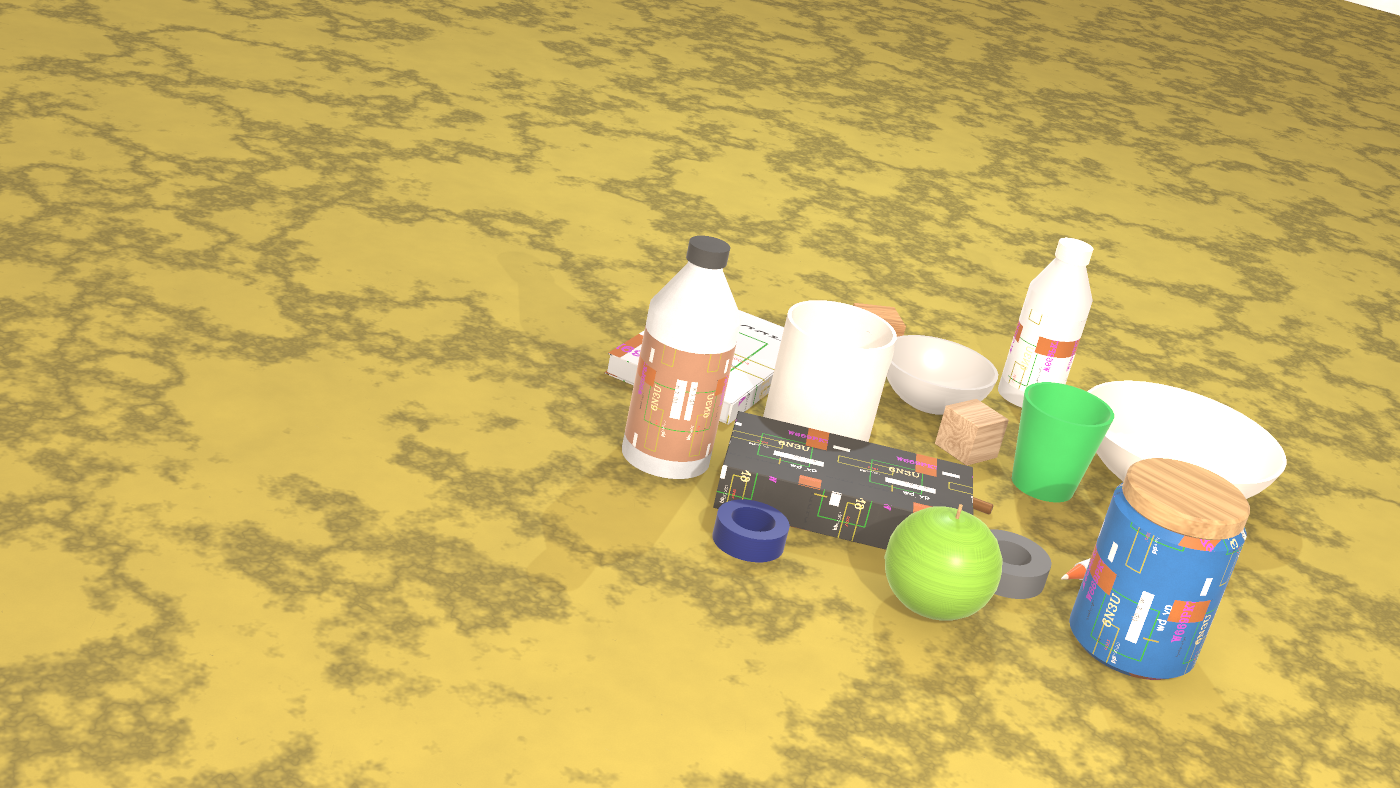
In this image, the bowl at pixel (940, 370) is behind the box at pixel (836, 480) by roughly 26 centimeters.
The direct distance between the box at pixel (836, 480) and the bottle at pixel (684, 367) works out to 14 centimeters.
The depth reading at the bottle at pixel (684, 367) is 119 centimeters.
